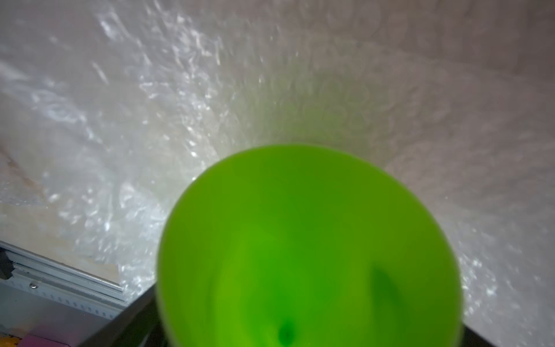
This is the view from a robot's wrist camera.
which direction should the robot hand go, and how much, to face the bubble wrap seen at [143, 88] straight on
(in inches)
Left by 2.7 inches and up by 3.1 inches.
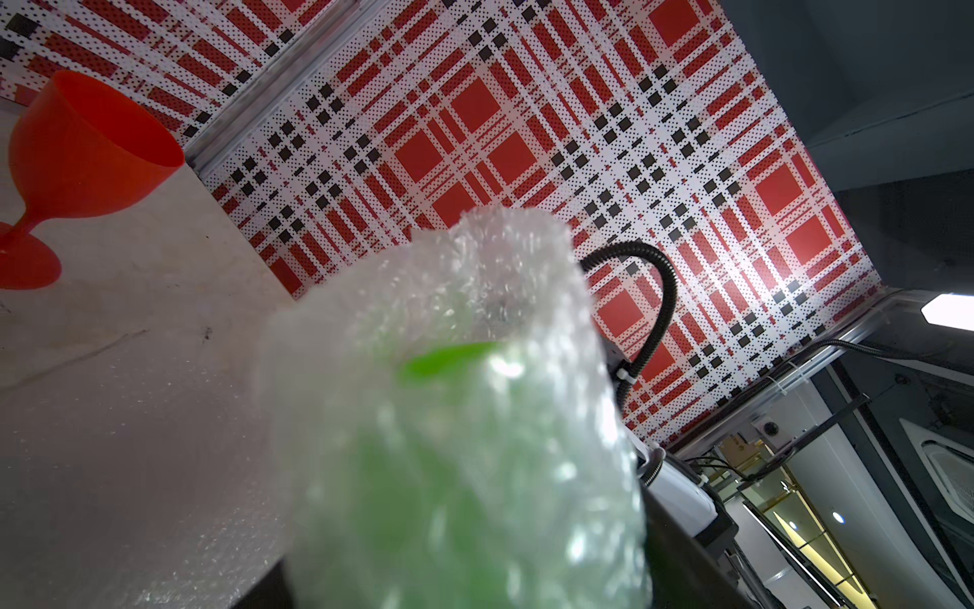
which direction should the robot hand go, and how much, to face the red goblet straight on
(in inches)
Left by 11.7 inches and up by 2.6 inches.
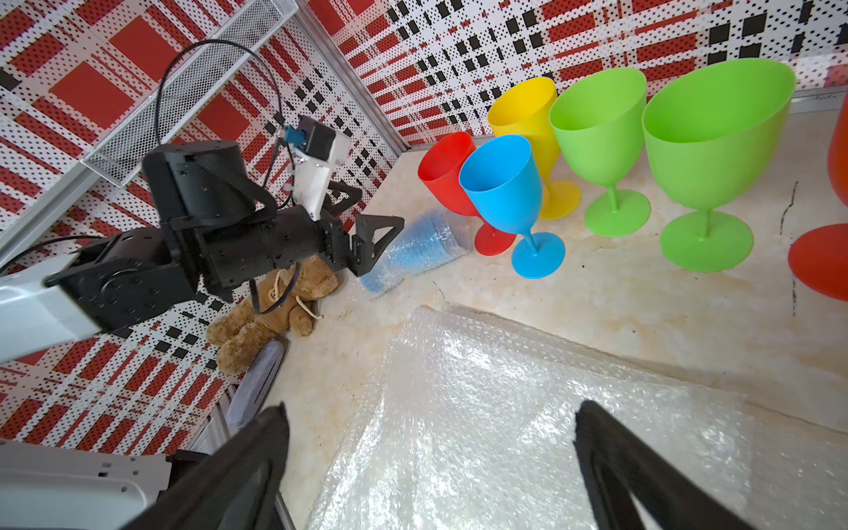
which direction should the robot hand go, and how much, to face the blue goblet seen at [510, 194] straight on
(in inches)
Right by 3.3 inches and up by 0.3 inches.
